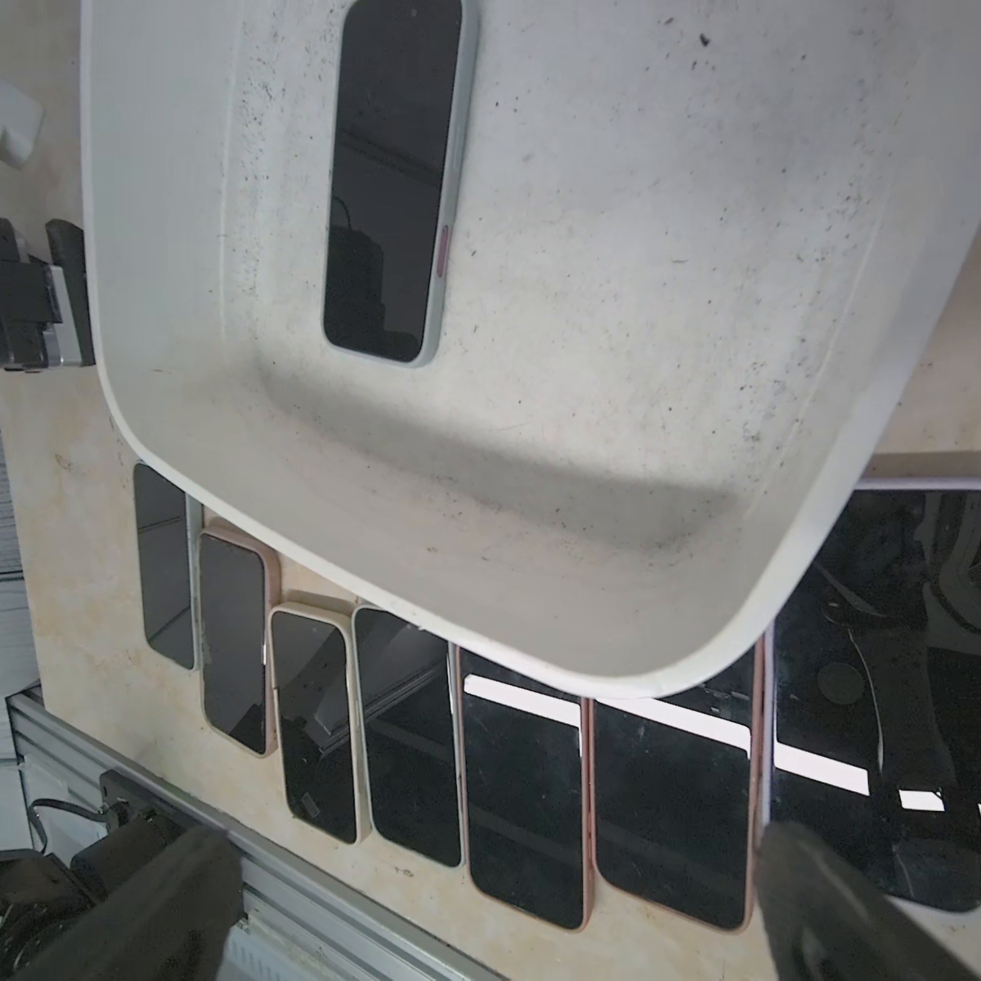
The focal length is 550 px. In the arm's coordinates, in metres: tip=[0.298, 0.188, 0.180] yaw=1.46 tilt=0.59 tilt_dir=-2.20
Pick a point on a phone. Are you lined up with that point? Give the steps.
Phone: pixel (407, 42)
Spot straight below the gripper: (657, 624)
Gap right in the image ~ -0.137 m
Gap up in the image ~ 0.218 m
Image right, in the arm's axes = (cos(yaw), sin(yaw)) = (cos(1.46), sin(1.46)) = (0.111, 0.994)
Image up, in the arm's axes = (-sin(yaw), cos(yaw)) = (-0.994, 0.111)
Move = gap right * image right + gap up * image up = -0.137 * (0.111, 0.994) + 0.218 * (-0.994, 0.111) = (-0.232, -0.112) m
Goal = tip + move = (0.298, 0.188) + (-0.232, -0.112) = (0.066, 0.076) m
Distance to move = sqrt((-0.232)**2 + (-0.112)**2) = 0.258 m
Lined up (within 0.02 m)? 0.258 >= 0.02, so no
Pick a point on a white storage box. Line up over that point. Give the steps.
White storage box: pixel (576, 492)
Spot straight below the gripper: (657, 624)
Gap right in the image ~ -0.053 m
Gap up in the image ~ 0.030 m
Image right, in the arm's axes = (cos(yaw), sin(yaw)) = (cos(1.46), sin(1.46)) = (0.111, 0.994)
Image up, in the arm's axes = (-sin(yaw), cos(yaw)) = (-0.994, 0.111)
Move = gap right * image right + gap up * image up = -0.053 * (0.111, 0.994) + 0.030 * (-0.994, 0.111) = (-0.036, -0.049) m
Goal = tip + move = (0.298, 0.188) + (-0.036, -0.049) = (0.262, 0.139) m
Distance to move = sqrt((-0.036)**2 + (-0.049)**2) = 0.061 m
Already lined up (within 0.02 m)? 0.061 >= 0.02, so no
